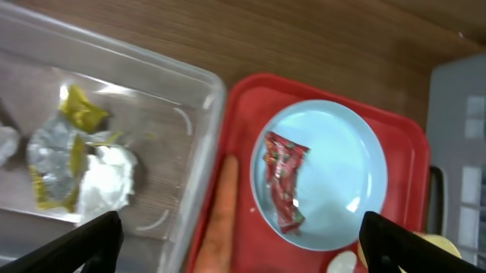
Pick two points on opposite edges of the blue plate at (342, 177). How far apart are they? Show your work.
Actual size ≈ 18.1 cm
Opposite edges: (272, 228), (363, 120)
Size in pixels = √((363 − 272)² + (228 − 120)²) = 141 px
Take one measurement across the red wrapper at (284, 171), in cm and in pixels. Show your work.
Actual size ≈ 10.3 cm
Opposite edges: (281, 230), (287, 139)
Size in pixels = √((287 − 281)² + (230 − 139)²) = 91 px
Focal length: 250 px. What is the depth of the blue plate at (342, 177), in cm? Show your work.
Depth = focal length × actual size / size in pixels = 250 × 18.1 / 141 = 32.1 cm
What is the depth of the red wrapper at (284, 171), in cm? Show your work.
Depth = focal length × actual size / size in pixels = 250 × 10.3 / 91 = 28.3 cm
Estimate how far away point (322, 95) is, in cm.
32.1
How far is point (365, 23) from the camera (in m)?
0.370
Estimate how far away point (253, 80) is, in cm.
30.6
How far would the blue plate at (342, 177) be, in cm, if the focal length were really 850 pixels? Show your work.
Depth = focal length × actual size / size in pixels = 850 × 18.1 / 141 = 109.1 cm
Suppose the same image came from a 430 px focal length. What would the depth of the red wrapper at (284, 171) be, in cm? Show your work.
Depth = focal length × actual size / size in pixels = 430 × 10.3 / 91 = 48.7 cm
